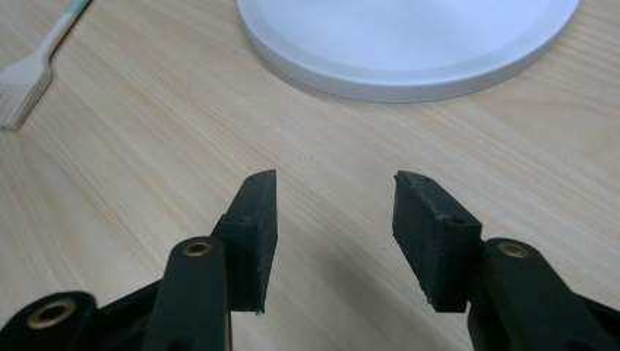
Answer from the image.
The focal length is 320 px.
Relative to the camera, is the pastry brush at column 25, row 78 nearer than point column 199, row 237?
no

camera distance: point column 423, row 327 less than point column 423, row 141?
yes

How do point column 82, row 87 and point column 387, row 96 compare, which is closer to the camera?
point column 387, row 96

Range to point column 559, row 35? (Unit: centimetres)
17.4 centimetres

